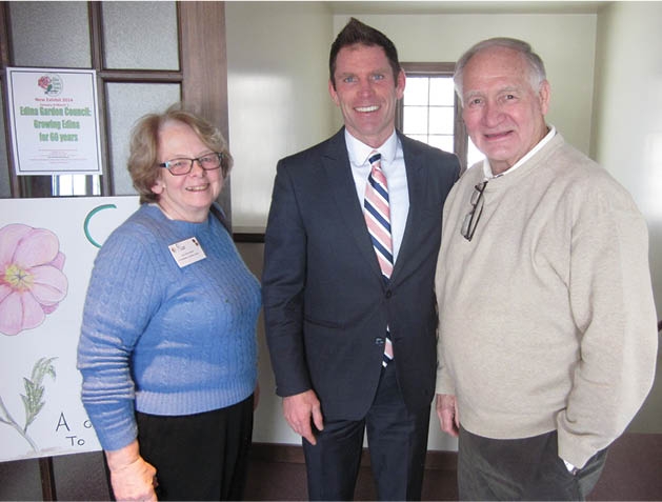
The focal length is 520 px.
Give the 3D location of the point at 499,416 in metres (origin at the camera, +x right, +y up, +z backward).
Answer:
(0.39, -0.38, -1.20)

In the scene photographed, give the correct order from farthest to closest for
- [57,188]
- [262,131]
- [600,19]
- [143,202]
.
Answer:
[600,19] → [262,131] → [57,188] → [143,202]

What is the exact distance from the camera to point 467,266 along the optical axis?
122 centimetres

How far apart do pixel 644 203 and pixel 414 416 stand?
4236 mm

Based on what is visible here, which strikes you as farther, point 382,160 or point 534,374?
point 382,160

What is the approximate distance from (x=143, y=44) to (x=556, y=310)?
1433 millimetres

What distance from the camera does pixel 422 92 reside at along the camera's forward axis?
24.0ft

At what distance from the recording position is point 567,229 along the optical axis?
1.06 metres

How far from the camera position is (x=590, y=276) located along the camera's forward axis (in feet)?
3.40

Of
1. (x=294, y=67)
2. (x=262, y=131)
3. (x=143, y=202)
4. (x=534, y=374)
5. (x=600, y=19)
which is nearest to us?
(x=534, y=374)

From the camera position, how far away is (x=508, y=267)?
115 centimetres

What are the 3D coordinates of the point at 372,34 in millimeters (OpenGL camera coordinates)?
(117, 615, -1482)

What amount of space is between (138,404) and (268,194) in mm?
2573

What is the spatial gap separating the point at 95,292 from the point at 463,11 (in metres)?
6.93

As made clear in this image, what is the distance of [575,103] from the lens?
698 centimetres

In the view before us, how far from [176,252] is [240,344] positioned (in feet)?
0.98

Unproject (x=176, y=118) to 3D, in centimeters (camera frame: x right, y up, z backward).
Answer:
(-40, 35, -137)

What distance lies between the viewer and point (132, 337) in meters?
1.22

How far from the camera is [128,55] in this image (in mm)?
1652

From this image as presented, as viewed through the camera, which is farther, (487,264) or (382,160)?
(382,160)

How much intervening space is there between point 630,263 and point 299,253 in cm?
81

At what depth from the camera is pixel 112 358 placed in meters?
1.19

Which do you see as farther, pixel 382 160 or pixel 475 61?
pixel 382 160
